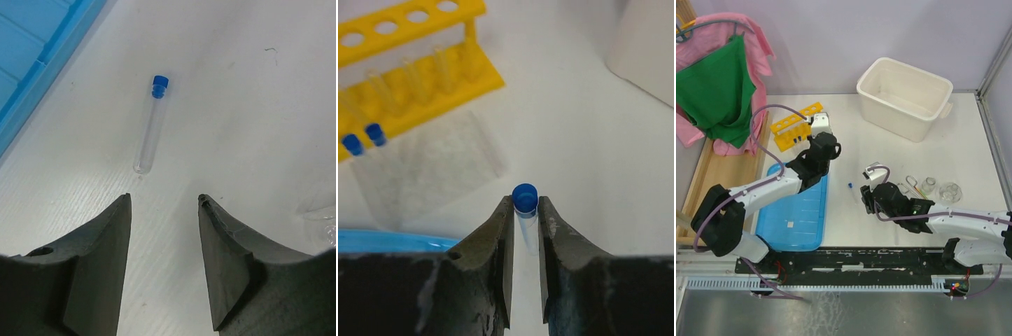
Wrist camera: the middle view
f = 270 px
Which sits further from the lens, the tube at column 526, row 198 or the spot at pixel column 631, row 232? The spot at pixel column 631, row 232
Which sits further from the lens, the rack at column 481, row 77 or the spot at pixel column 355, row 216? The rack at column 481, row 77
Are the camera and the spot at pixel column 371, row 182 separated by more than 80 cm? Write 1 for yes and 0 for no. 0
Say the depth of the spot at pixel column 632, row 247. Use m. 0.295 m
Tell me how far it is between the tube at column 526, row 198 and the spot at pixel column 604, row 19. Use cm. 38.7 cm
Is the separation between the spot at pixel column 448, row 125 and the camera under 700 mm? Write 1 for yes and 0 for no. 1
